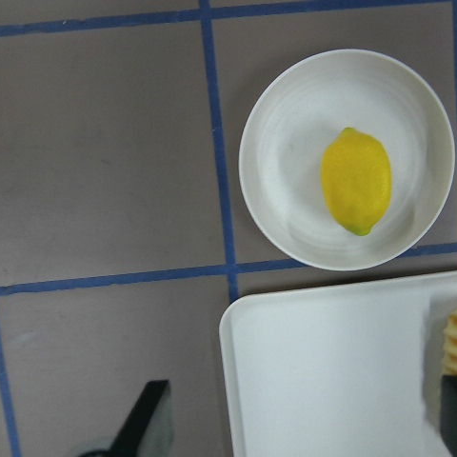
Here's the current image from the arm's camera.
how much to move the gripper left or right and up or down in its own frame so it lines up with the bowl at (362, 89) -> Right 7.3 cm, up 15.8 cm.
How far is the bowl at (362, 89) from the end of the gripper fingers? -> Around 32.5 cm.
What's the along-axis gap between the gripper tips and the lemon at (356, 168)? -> Around 22.1 cm.
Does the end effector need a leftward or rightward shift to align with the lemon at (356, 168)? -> Right.
